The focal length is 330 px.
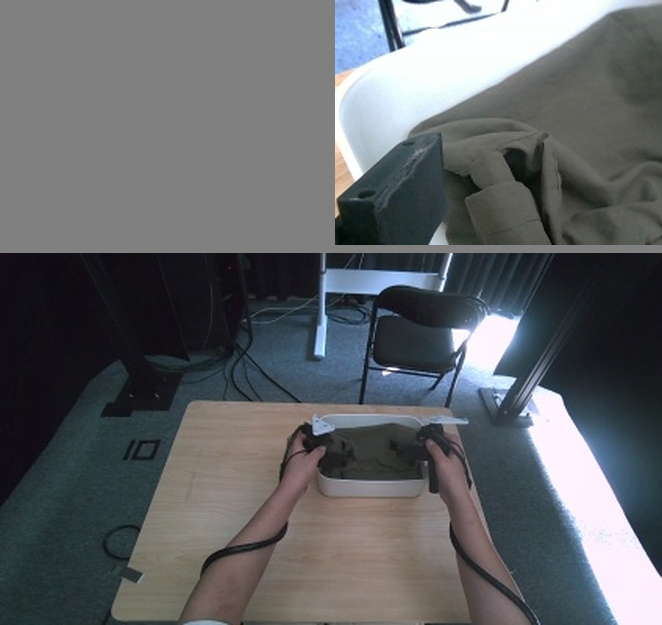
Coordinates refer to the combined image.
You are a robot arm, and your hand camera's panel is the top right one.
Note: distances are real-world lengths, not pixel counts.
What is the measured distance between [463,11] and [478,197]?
1.538 m

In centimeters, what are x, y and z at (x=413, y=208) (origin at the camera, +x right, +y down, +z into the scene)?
(-2.0, 2.1, 8.1)

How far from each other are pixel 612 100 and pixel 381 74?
15.9cm

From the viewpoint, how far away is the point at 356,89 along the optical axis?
160mm

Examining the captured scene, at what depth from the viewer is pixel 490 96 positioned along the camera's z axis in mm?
209

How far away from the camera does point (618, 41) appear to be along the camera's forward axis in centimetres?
23.5

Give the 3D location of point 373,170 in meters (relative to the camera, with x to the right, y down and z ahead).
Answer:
(-0.029, 0.012, 0.081)

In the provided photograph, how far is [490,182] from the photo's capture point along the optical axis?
151 mm

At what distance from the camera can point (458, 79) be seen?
200 millimetres

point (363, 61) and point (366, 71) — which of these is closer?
point (366, 71)

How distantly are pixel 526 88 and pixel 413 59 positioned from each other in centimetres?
7.5

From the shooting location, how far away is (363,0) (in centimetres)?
164.3

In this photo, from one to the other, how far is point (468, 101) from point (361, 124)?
6.5cm

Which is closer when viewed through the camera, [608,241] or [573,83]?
[608,241]

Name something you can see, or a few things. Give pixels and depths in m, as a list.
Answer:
- olive-green garment [625, 150]: 0.216 m

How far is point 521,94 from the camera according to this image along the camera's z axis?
0.217m

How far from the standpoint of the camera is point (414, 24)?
1.493 m

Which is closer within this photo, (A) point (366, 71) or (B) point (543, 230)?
(B) point (543, 230)
